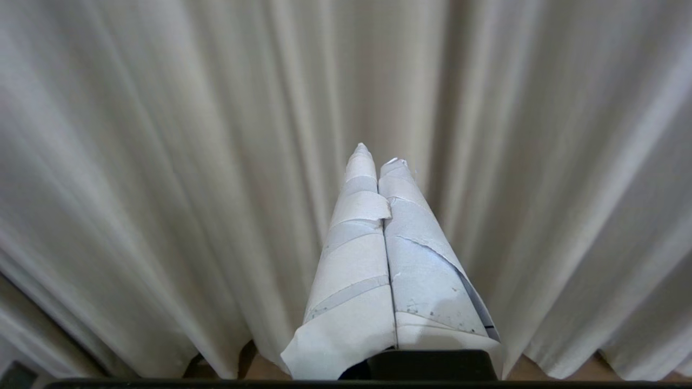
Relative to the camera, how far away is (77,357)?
841 mm

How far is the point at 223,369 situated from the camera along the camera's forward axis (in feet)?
3.18

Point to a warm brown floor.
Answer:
[589, 370]
